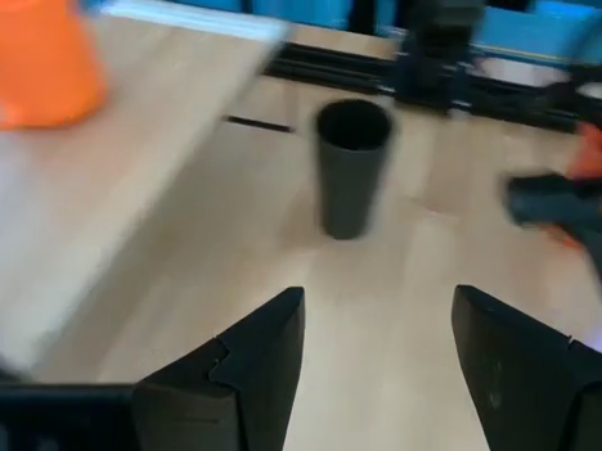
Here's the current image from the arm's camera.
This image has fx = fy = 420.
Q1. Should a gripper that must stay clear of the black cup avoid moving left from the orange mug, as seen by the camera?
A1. No.

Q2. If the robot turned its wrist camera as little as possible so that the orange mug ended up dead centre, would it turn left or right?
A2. Left.

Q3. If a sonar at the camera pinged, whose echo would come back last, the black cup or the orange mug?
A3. The black cup.

